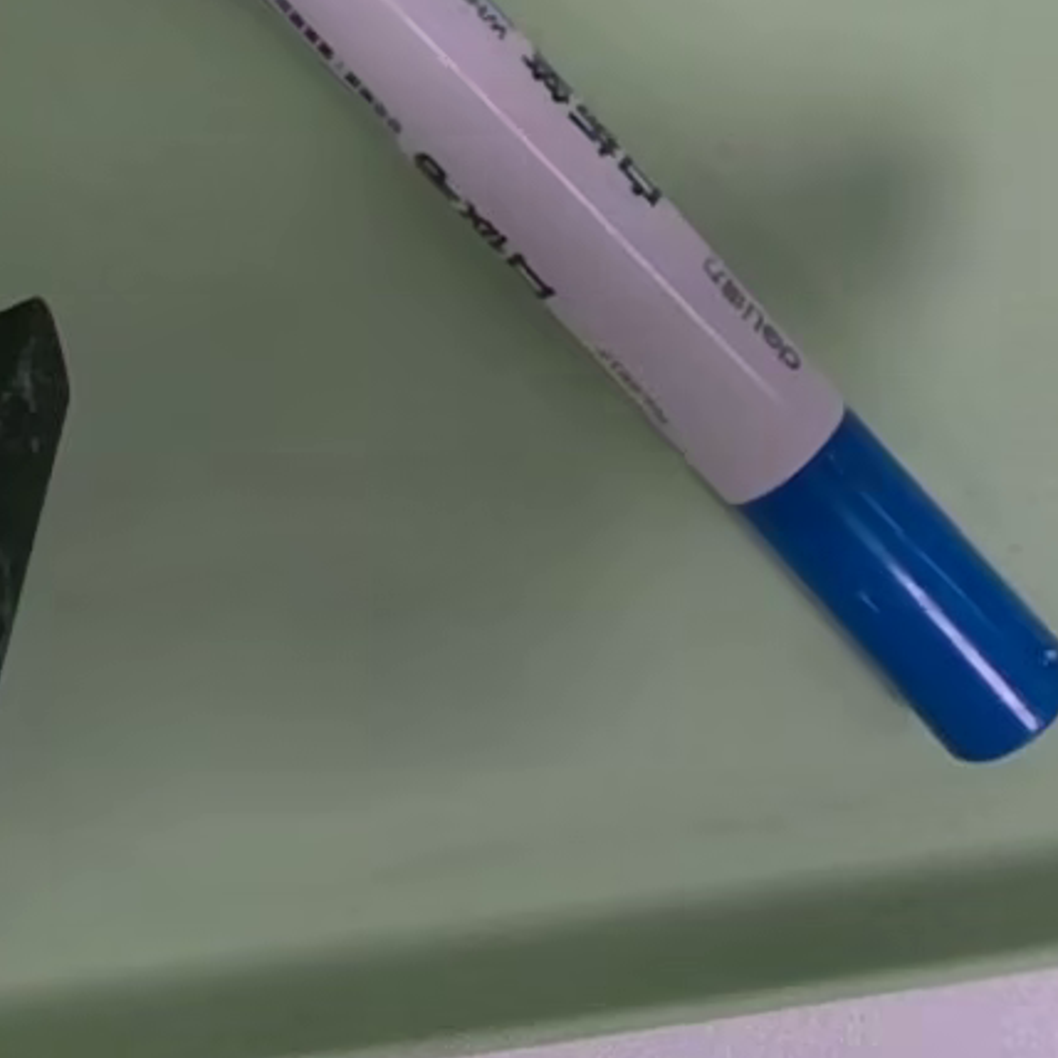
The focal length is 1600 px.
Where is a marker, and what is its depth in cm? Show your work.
Position in the image: (428, 48)
Edges: (459, 214), (581, 105)
Apparent size = sqrt((581 - 459)^2 + (214 - 105)^2) = 164 px
True size ≈ 1.5 cm
Distance from the camera = focal length * true size / apparent size = 1600 * 1.5 / 164 = 14.6 cm
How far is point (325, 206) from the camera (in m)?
0.16
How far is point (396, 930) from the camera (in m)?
0.18
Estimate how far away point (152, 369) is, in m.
0.17
